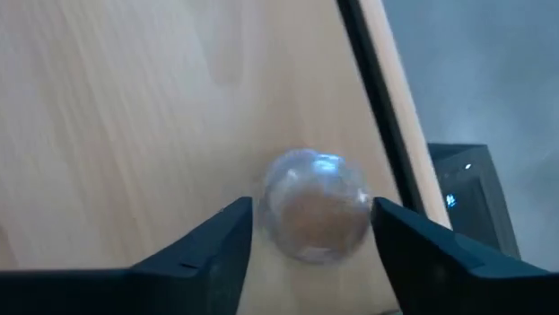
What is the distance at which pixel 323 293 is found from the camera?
154 millimetres

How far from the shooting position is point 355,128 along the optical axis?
14.9cm

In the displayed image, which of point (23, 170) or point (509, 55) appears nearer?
point (23, 170)

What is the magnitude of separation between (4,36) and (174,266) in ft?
0.515

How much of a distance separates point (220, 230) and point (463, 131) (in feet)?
3.560

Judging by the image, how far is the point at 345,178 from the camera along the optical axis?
125 millimetres

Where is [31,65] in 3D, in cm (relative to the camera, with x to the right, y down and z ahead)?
(-11.9, -4.4, 14.1)

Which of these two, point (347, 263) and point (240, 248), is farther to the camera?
point (347, 263)

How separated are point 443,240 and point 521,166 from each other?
1.195 metres

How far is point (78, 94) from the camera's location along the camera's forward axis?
0.143m

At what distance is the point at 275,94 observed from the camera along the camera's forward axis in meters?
0.146

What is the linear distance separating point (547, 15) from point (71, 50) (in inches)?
53.70

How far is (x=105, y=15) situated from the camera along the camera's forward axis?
14.0cm

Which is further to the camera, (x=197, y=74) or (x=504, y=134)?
(x=504, y=134)

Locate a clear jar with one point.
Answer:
(317,205)

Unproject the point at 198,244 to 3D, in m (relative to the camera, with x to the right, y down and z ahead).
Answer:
(-0.019, 0.021, 0.069)

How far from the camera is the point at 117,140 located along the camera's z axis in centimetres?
14.5

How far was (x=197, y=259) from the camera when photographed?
0.062 meters
